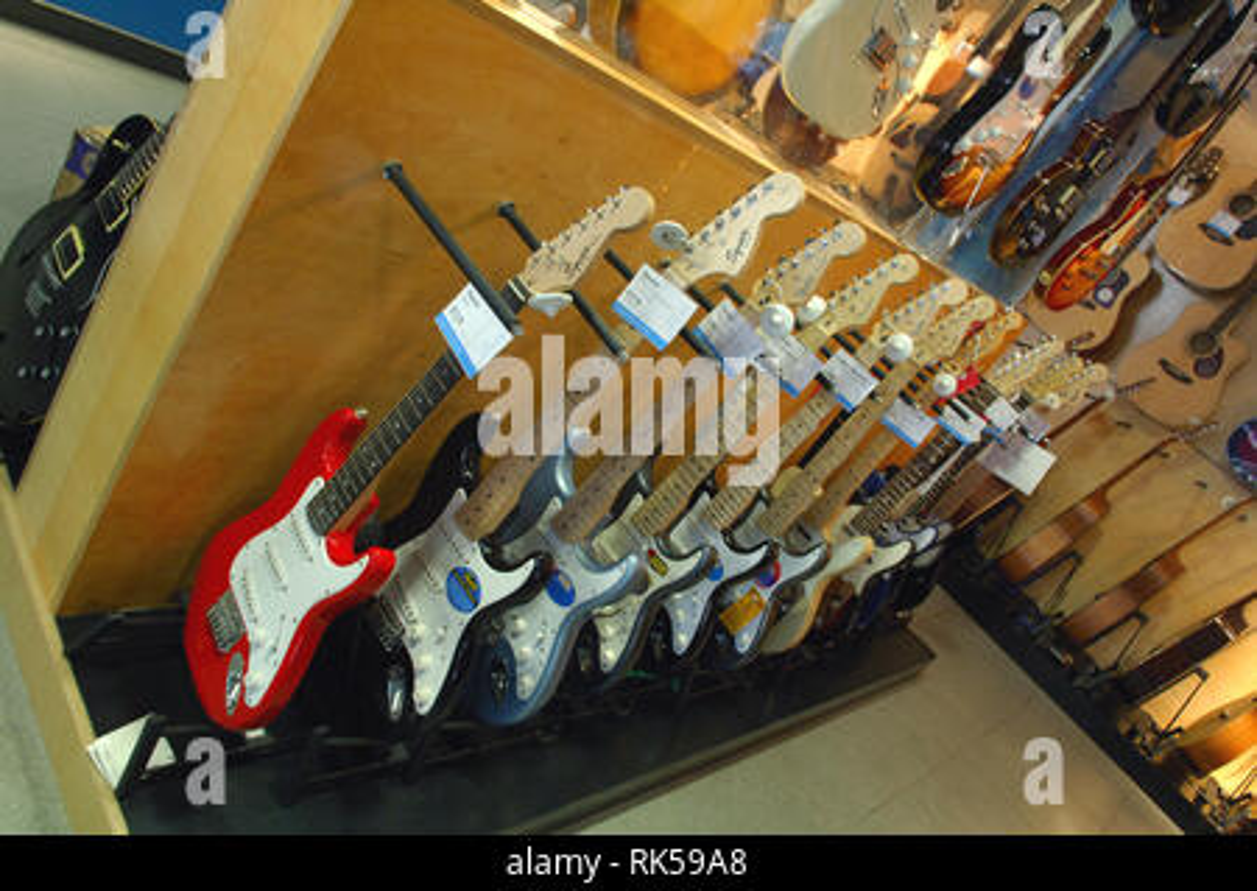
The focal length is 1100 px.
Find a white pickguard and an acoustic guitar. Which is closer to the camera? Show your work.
White pickguard: at (283, 587), depth: about 153.6 cm
Acoustic guitar: at (1074, 520), depth: about 352.8 cm
Compare the depths: 153.6 < 352.8
Closer: white pickguard
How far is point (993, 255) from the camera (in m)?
2.75
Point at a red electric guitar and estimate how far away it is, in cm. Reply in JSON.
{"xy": [325, 518], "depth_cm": 152.3}
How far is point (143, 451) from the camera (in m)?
1.57
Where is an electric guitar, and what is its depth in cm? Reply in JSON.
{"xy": [571, 520], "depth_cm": 172.7}
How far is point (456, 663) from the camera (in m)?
1.61
